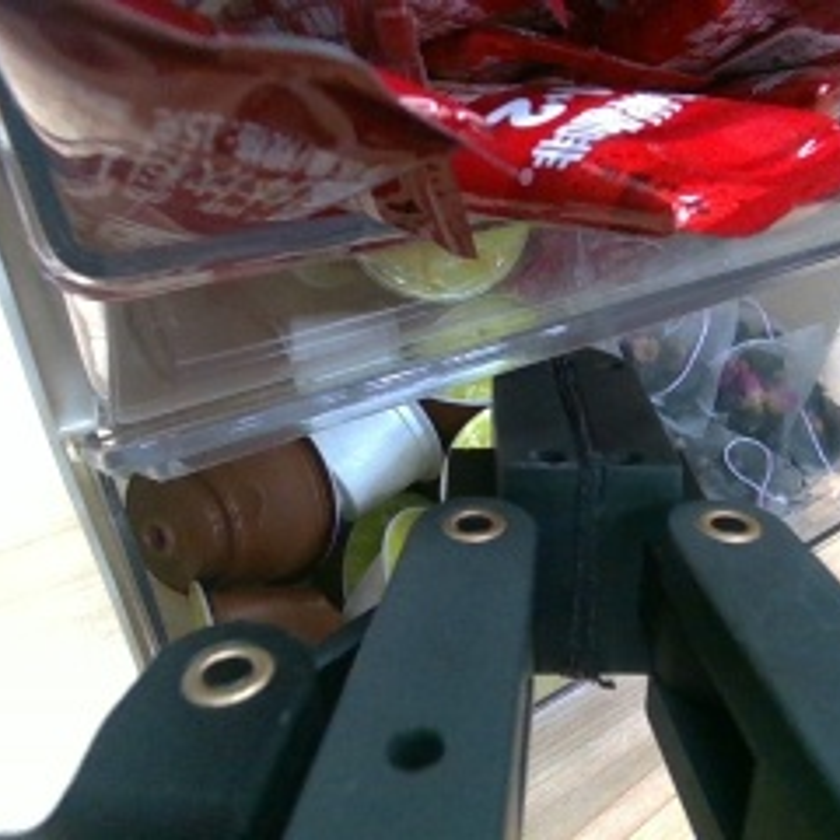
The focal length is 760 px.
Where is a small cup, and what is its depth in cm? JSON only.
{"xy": [379, 449], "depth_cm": 19.9}
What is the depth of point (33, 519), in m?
0.254
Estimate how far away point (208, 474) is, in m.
0.176
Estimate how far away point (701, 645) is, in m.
0.069
